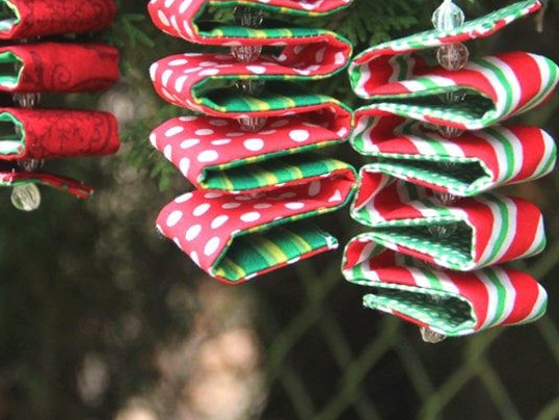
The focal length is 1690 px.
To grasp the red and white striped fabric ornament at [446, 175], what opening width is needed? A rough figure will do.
~5 centimetres

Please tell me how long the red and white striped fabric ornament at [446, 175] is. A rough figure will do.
~8 centimetres

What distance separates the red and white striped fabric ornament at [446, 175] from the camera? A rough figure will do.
~43 centimetres

